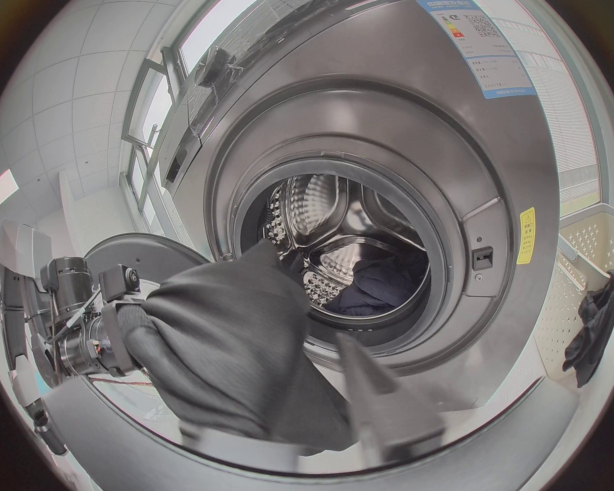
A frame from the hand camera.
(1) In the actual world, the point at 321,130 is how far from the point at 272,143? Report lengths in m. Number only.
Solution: 0.060
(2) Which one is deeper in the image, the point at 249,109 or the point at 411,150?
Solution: point at 249,109
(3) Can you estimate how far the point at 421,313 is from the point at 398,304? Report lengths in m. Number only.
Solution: 0.130
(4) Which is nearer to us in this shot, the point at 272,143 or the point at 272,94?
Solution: point at 272,94
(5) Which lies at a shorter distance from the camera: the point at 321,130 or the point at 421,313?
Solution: point at 321,130
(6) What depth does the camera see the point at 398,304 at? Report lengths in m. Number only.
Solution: 0.311
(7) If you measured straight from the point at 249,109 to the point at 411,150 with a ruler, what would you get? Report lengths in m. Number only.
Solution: 0.168
